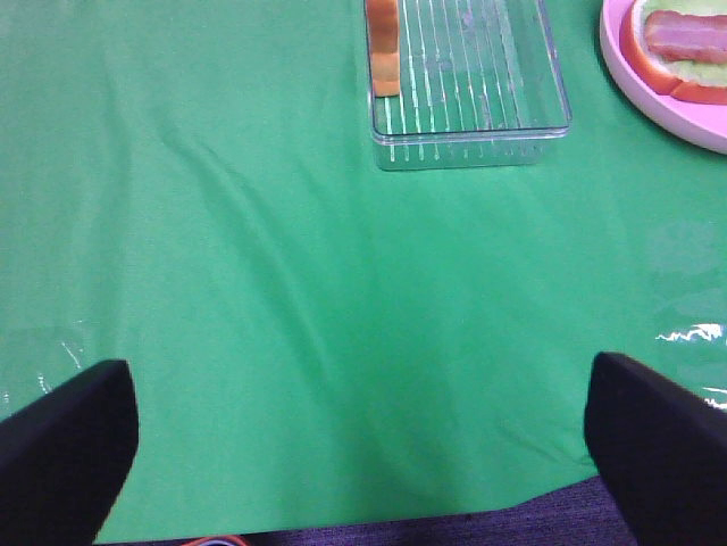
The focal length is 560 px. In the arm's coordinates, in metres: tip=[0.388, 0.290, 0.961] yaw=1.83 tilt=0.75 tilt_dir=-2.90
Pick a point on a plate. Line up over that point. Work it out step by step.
Plate: at (700, 124)
Spot straight below the gripper: (344, 448)
Offset right in the image ≈ 0.240 m
Offset up in the image ≈ 0.213 m
Image right, in the arm's axes = (cos(yaw), sin(yaw)) = (cos(1.83), sin(1.83)) = (-0.256, 0.967)
Image up, in the arm's axes = (-sin(yaw), cos(yaw)) = (-0.967, -0.256)
Move = offset right × image right + offset up × image up = 0.240 × (-0.256, 0.967) + 0.213 × (-0.967, -0.256) = (-0.267, 0.178) m
New position = tip + move = (0.388, 0.290) + (-0.267, 0.178) = (0.121, 0.468) m
Length of the move = √((-0.267)² + 0.178²) = 0.321 m
Lined up to begin with (within 0.02 m)? 0.321 ≥ 0.02, so no
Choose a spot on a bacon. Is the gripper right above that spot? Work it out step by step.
Bacon: at (677, 36)
Spot straight below the gripper: (344, 448)
Offset right in the image ≈ 0.242 m
Offset up in the image ≈ 0.292 m
Image right, in the arm's axes = (cos(yaw), sin(yaw)) = (cos(1.83), sin(1.83)) = (-0.256, 0.967)
Image up, in the arm's axes = (-sin(yaw), cos(yaw)) = (-0.967, -0.256)
Move = offset right × image right + offset up × image up = 0.242 × (-0.256, 0.967) + 0.292 × (-0.967, -0.256) = (-0.344, 0.159) m
New position = tip + move = (0.388, 0.290) + (-0.344, 0.159) = (0.044, 0.449) m
Length of the move = √((-0.344)² + 0.159²) = 0.379 m
Lined up (within 0.02 m)? 0.379 ≥ 0.02, so no
